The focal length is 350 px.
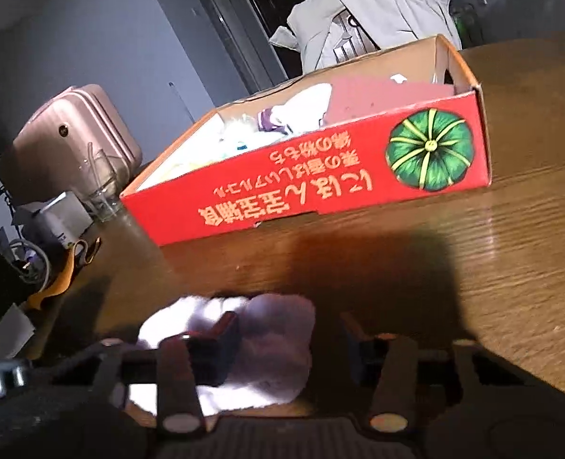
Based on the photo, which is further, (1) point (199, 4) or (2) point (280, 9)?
(2) point (280, 9)

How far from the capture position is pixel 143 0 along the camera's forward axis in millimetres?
2274

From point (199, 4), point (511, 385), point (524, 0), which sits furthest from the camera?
point (199, 4)

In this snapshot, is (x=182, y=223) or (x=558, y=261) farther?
(x=182, y=223)

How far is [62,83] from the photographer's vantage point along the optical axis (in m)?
2.75

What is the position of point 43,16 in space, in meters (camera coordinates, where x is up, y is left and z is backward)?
(2.026, 2.265, -2.309)

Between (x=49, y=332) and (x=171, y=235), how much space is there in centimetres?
20.3

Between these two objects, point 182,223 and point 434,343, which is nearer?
point 434,343

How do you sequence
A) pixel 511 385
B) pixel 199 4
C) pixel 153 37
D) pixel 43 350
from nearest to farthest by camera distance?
pixel 511 385 → pixel 43 350 → pixel 153 37 → pixel 199 4

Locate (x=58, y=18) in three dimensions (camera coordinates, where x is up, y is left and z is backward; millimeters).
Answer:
(1962, 2078, -2331)

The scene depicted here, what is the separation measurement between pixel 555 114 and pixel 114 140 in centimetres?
72.0

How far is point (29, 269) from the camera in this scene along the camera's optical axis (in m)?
0.49

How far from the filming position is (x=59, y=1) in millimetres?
2228

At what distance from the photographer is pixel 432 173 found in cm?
22.3

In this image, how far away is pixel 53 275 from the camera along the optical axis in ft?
1.58

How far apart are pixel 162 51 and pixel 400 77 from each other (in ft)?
9.10

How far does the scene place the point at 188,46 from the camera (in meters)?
2.62

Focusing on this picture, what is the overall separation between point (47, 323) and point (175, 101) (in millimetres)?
2826

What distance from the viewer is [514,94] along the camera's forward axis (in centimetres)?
30.2

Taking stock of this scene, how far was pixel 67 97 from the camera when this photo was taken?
55.2cm

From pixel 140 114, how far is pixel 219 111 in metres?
2.84

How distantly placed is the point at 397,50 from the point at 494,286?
32.7cm

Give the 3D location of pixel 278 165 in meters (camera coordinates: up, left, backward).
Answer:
(0.046, 0.003, -0.256)
